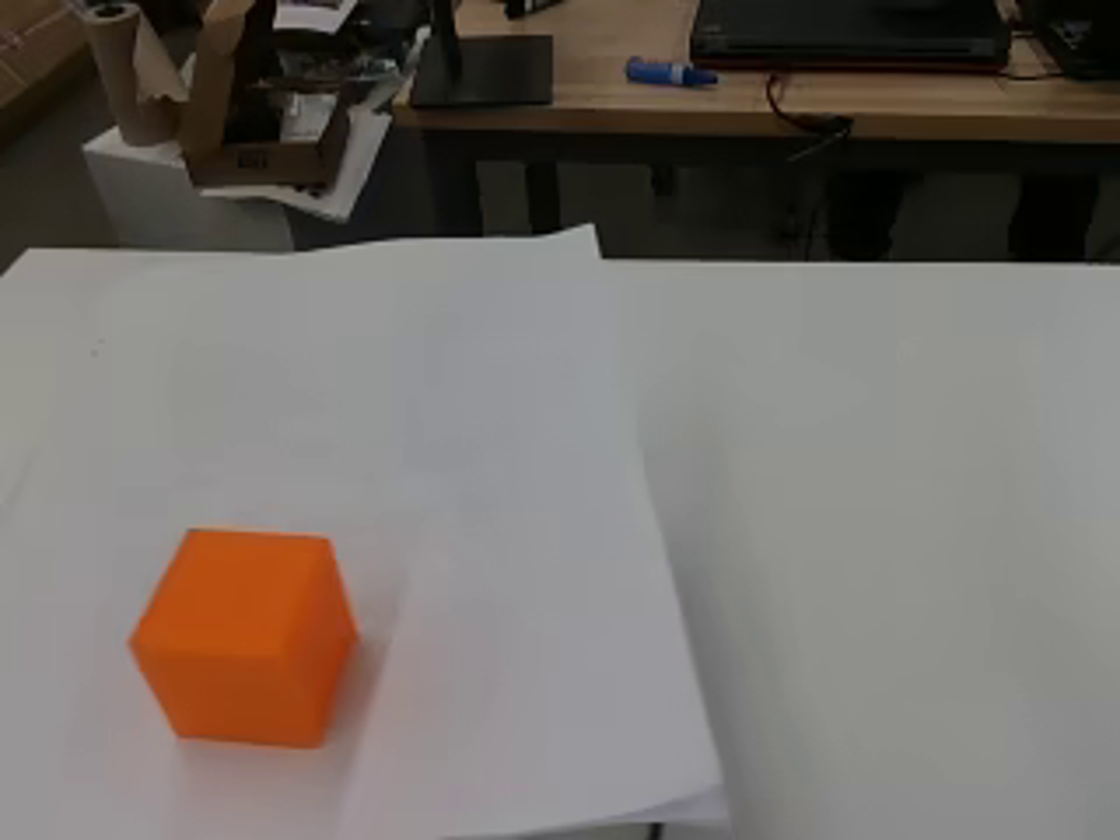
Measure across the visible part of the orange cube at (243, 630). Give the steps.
Physical span: about 5.5 cm
Edges: (238, 741), (248, 535)
Span in pixels = sqrt((248 - 238)^2 + (741 - 535)^2) = 206 px
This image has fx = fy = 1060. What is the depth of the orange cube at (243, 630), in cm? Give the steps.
Depth = focal length * physical span / span in pixels = 1060 * 5.5 / 206 = 28.3 cm
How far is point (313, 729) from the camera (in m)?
0.283
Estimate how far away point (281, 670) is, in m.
0.266
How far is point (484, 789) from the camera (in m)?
0.275
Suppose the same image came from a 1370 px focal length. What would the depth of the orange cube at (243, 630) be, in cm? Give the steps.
Depth = focal length * physical span / span in pixels = 1370 * 5.5 / 206 = 36.6 cm
